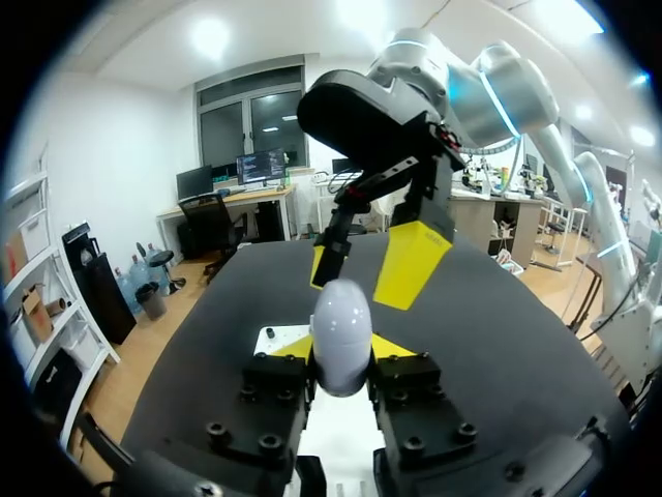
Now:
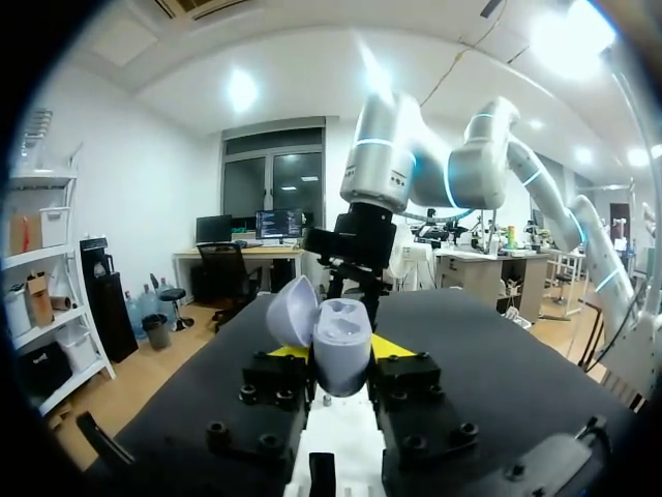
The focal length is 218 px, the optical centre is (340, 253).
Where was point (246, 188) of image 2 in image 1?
[225, 135]
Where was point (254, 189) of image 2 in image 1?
[233, 135]
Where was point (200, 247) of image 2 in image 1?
[182, 204]
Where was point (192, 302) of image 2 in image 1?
[182, 261]
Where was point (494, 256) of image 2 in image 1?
[487, 196]
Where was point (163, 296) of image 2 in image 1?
[153, 262]
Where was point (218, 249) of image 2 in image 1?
[201, 201]
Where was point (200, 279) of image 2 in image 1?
[186, 235]
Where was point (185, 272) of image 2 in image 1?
[171, 231]
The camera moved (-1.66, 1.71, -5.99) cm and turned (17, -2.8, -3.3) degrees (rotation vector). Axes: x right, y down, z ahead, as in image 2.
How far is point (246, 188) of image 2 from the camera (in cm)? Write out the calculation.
Match in image 1: (225, 135)
Lens distortion: too large to triangulate
Depth by eye ≈ 294.5 cm
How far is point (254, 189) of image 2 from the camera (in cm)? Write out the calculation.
Match in image 1: (233, 135)
Lens distortion: too large to triangulate
Depth by eye ≈ 294.4 cm
